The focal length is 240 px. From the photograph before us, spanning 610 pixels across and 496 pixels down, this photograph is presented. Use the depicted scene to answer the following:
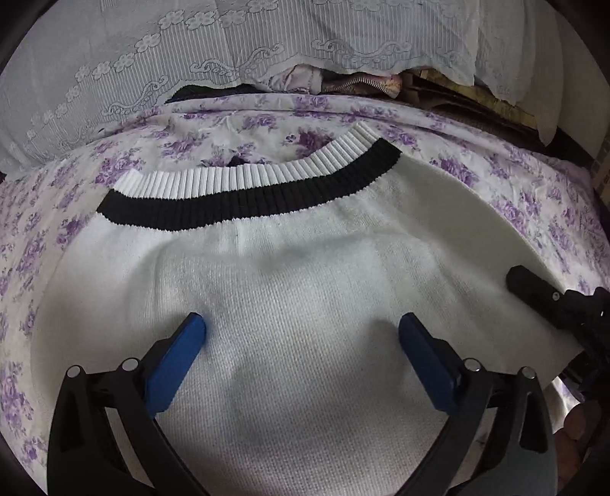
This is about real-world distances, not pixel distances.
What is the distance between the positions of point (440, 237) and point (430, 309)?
61mm

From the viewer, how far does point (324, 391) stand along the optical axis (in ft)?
0.289

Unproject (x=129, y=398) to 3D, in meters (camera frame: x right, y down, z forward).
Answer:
(-0.053, 0.045, 0.046)

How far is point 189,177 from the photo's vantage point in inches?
6.47

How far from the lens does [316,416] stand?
3.19 inches

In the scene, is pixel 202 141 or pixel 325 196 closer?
pixel 325 196

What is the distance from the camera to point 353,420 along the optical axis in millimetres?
79

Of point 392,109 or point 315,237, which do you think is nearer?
point 315,237

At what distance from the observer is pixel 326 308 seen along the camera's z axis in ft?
0.355

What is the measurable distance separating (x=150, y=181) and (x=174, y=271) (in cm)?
8.8

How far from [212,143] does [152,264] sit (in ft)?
0.509

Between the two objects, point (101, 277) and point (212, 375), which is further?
point (101, 277)

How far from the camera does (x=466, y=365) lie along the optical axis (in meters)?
0.063

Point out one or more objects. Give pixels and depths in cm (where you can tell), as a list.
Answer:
- pale lace-trimmed cover (190,50)
- purple-flowered sheet (514,198)
- crumpled zippered garment (358,84): 34.0 cm
- small white knit sweater (289,290): 11.0 cm
- black-and-white ribbed hem (244,191): 16.7 cm

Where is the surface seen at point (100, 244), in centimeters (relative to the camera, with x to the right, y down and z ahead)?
(-15.1, -0.5, 12.7)

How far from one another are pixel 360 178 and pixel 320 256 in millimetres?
92

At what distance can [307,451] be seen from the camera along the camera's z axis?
2.79 inches

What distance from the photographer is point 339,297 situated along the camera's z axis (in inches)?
4.42
